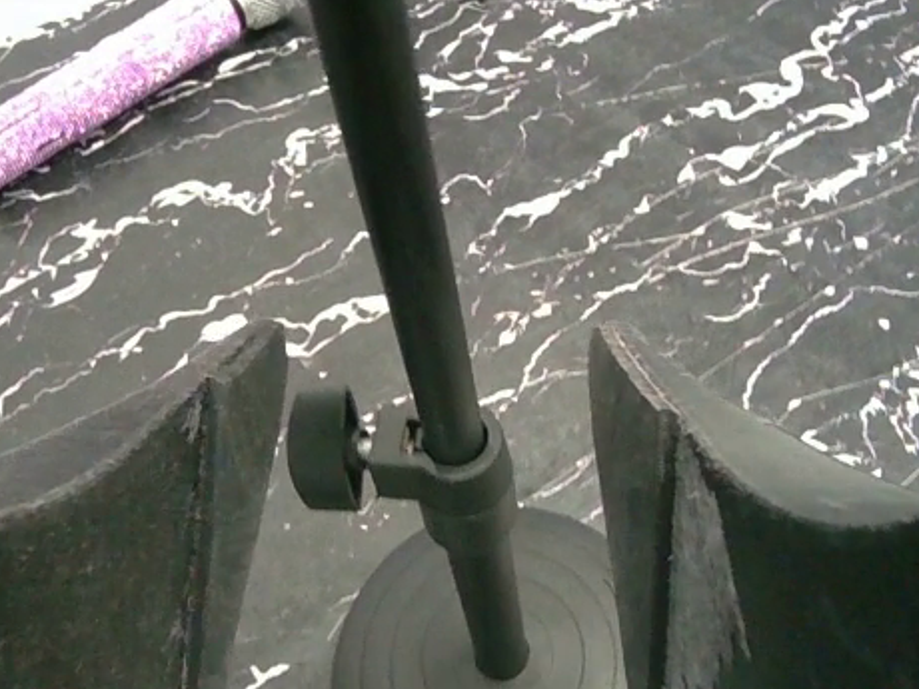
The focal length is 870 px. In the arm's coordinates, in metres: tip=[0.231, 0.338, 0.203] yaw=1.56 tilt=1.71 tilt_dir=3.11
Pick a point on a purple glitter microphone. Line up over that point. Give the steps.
Purple glitter microphone: pixel (108, 78)
Spot straight below the gripper: (444, 397)
Error right in the image ~ -0.216 m
Error up in the image ~ 0.340 m
Image right, in the arm's axes = (cos(yaw), sin(yaw)) = (cos(1.56), sin(1.56)) = (0.011, 1.000)
Image up, in the arm's axes = (-sin(yaw), cos(yaw)) = (-1.000, 0.011)
Move = error right * image right + error up * image up = -0.216 * (0.011, 1.000) + 0.340 * (-1.000, 0.011) = (-0.342, -0.212) m
Target = tip + move = (0.231, 0.338) + (-0.342, -0.212) = (-0.111, 0.126) m
Length of the move = sqrt((-0.342)**2 + (-0.212)**2) = 0.402 m
Lined up to begin with (within 0.02 m)? 0.402 >= 0.02, so no
